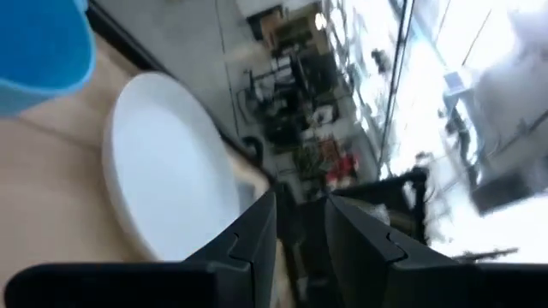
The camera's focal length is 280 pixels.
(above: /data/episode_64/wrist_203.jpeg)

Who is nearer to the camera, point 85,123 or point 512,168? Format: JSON {"value": "point 85,123"}
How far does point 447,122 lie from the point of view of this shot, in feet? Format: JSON {"value_ft": 11.2}
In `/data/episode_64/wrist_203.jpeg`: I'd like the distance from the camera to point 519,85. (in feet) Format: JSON {"value_ft": 8.7}
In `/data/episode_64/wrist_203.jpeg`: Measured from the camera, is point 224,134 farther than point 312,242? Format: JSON {"value": false}
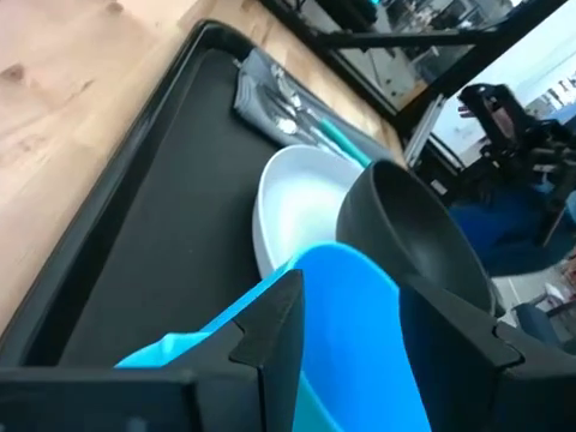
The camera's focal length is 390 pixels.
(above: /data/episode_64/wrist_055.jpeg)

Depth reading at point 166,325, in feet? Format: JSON {"value_ft": 0.6}
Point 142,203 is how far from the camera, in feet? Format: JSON {"value_ft": 0.7}
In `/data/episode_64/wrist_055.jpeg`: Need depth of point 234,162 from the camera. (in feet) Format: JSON {"value_ft": 0.9}
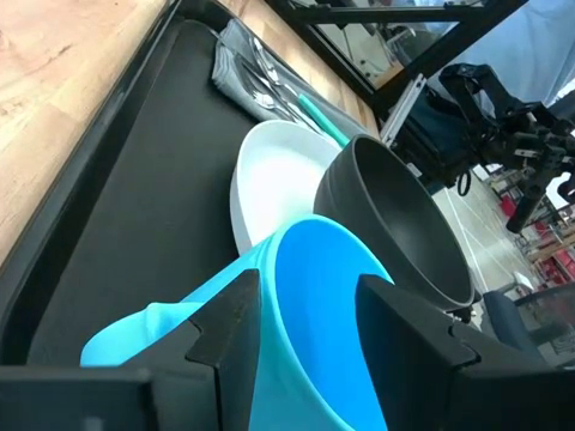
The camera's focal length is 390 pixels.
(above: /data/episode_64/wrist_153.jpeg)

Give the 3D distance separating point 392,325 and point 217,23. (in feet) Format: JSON {"value_ft": 1.1}
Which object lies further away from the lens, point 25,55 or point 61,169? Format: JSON {"value": "point 25,55"}
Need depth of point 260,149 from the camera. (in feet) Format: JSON {"value_ft": 0.9}
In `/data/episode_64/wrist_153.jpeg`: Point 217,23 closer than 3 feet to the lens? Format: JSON {"value": true}
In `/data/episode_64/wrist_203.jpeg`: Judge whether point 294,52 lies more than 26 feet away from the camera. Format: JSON {"value": false}
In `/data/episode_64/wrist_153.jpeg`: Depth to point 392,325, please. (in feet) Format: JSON {"value_ft": 0.3}
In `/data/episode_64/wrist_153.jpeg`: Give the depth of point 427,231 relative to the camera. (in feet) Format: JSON {"value_ft": 1.2}
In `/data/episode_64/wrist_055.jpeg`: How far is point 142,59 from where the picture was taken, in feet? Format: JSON {"value_ft": 0.9}
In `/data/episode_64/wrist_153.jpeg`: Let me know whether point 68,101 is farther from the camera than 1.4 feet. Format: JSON {"value": false}
